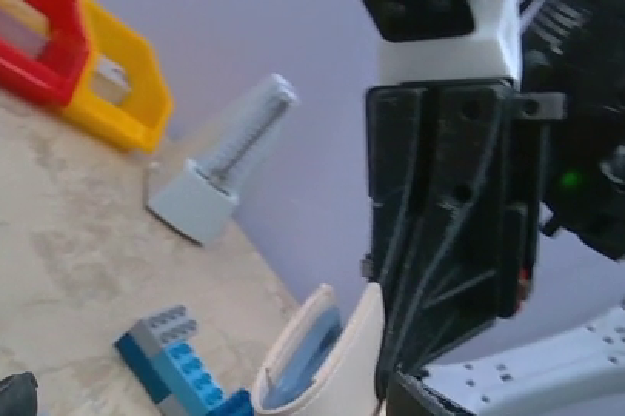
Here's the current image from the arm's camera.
Is the gap between the fingertips and the card holder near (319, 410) smaller than 100 millimeters?
Yep.

